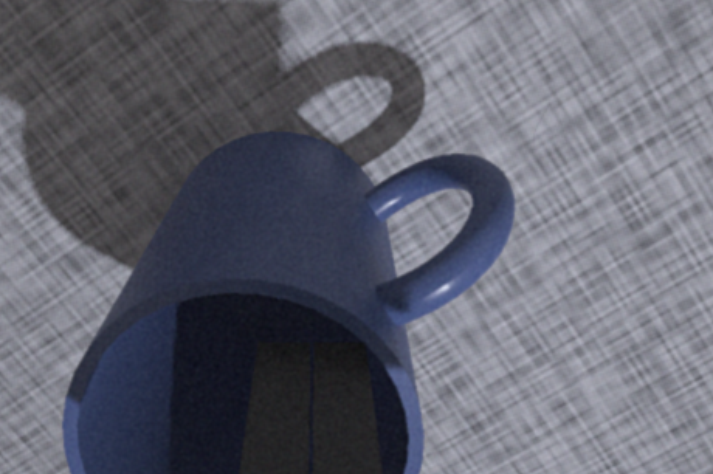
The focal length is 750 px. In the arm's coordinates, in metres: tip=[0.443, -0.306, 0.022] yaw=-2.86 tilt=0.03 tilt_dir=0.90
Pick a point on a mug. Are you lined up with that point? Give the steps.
Mug: at (202, 350)
Where the gripper would land: (319, 227)
Error right in the image ≈ -0.035 m
Error up in the image ≈ -0.031 m
Image right, in the arm's axes = (cos(yaw), sin(yaw)) = (cos(-2.86), sin(-2.86)) = (-0.961, -0.278)
Image up, in the arm's axes = (-sin(yaw), cos(yaw)) = (0.278, -0.961)
Move = error right × image right + error up × image up = -0.035 × (-0.961, -0.278) + (-0.031) × (0.278, -0.961) = (0.025, 0.040) m
Goal = tip + move = (0.443, -0.306) + (0.025, 0.040) = (0.468, -0.266) m
Length of the move = √(0.025² + 0.040²) = 0.047 m
Lined up (within 0.02 m)? 0.047 ≥ 0.02, so no
